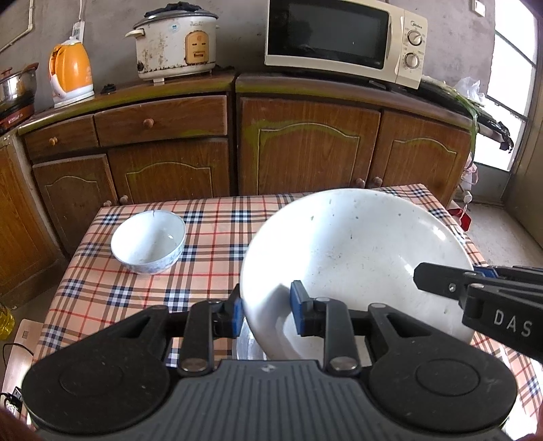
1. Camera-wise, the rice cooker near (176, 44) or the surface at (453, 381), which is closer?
the surface at (453, 381)
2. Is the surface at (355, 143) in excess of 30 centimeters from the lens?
yes
